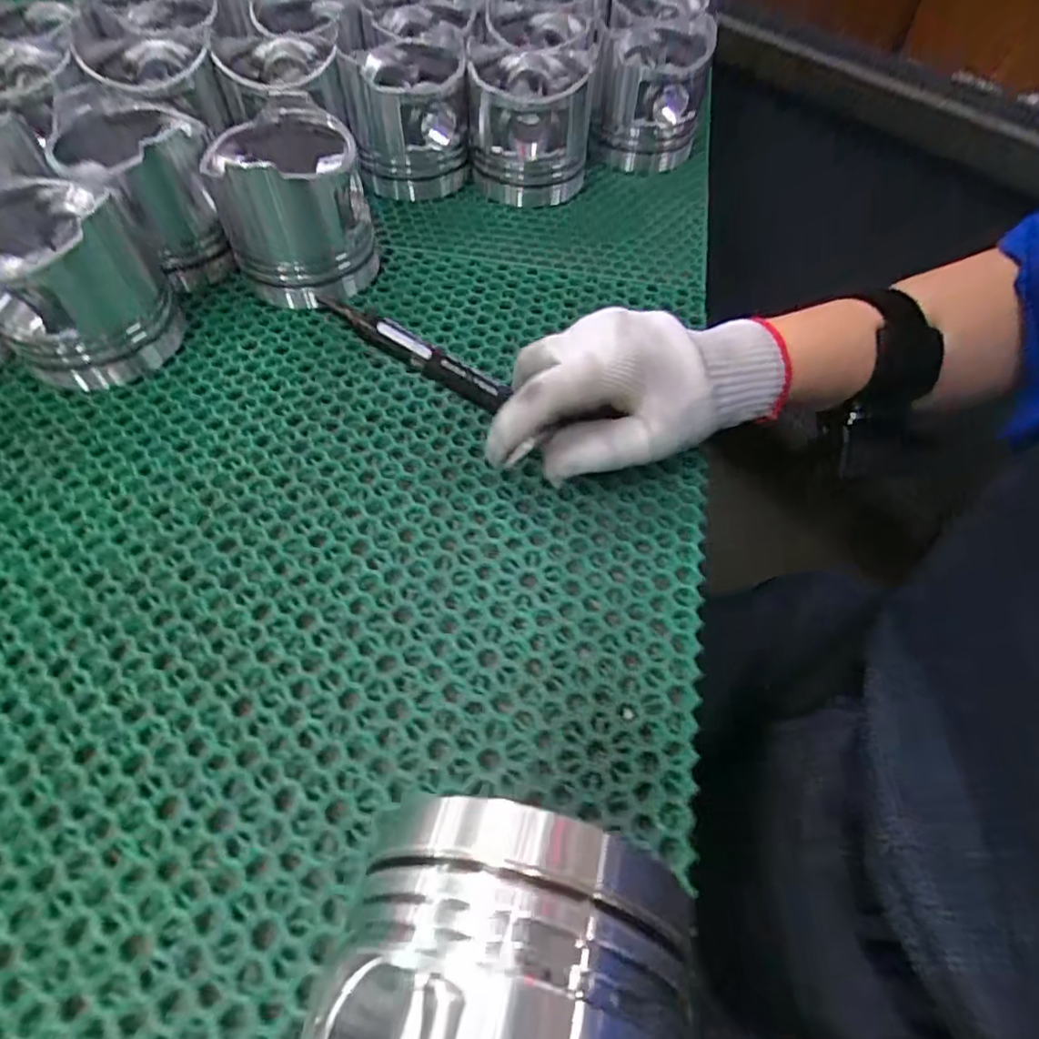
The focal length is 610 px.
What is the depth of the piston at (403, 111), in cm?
48.5
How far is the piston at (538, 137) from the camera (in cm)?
49.2
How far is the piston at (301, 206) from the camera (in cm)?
39.2
